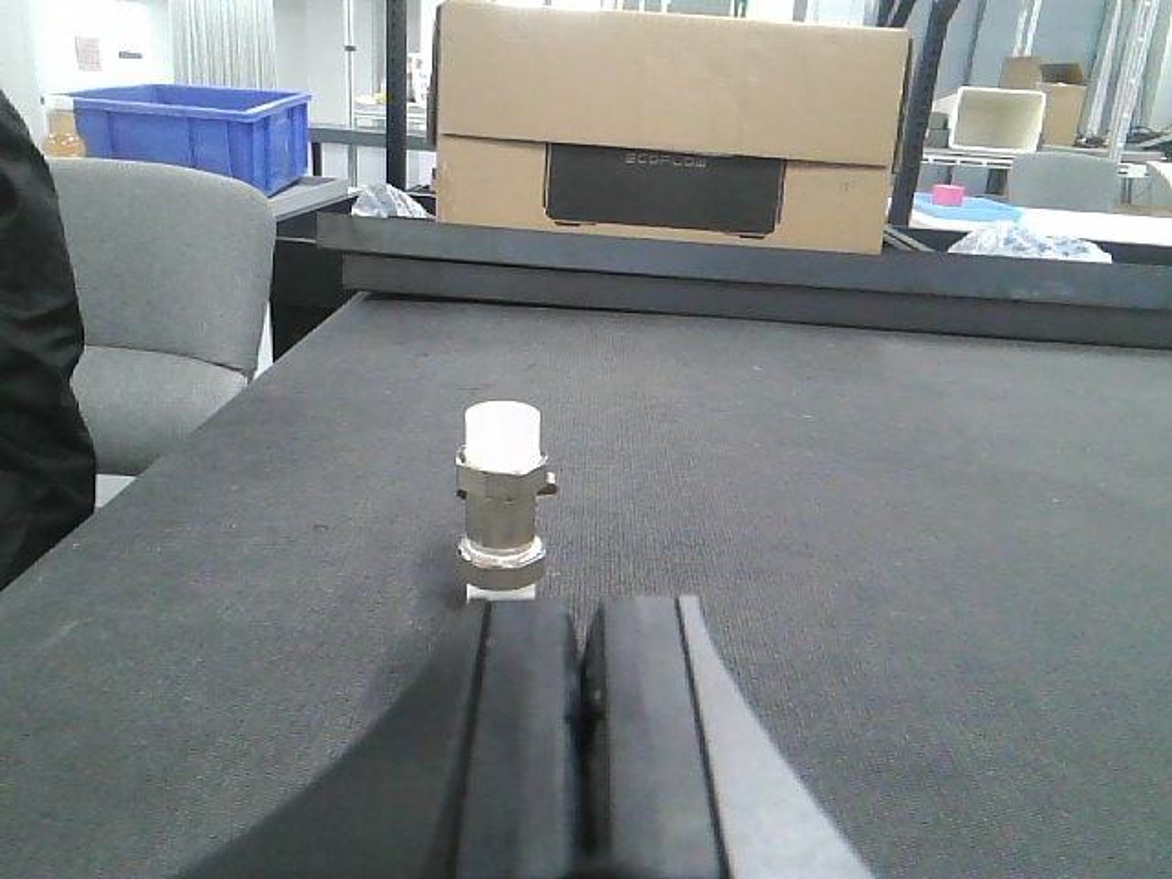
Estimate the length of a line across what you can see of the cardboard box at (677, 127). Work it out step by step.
Actual size: about 46.5 cm
Opposite edges: (436, 111), (897, 142)
Size in pixels = sqrt((897 - 436)^2 + (142 - 111)^2) = 462 px
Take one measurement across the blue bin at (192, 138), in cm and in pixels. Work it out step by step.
Actual size: about 40.0 cm
Opposite edges: (77, 133), (308, 144)
Size in pixels = sqrt((308 - 77)^2 + (144 - 133)^2) = 231 px
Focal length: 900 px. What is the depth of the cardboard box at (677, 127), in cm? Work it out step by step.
Distance from the camera = focal length * actual size / size in pixels = 900 * 46.5 / 462 = 90.6 cm
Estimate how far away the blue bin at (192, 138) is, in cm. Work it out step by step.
Distance from the camera = focal length * actual size / size in pixels = 900 * 40.0 / 231 = 155.8 cm
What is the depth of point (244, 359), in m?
1.108
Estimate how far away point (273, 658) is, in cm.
37.1
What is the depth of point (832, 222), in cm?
93.0
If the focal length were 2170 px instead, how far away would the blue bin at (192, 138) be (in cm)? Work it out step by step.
Distance from the camera = focal length * actual size / size in pixels = 2170 * 40.0 / 231 = 375.8 cm
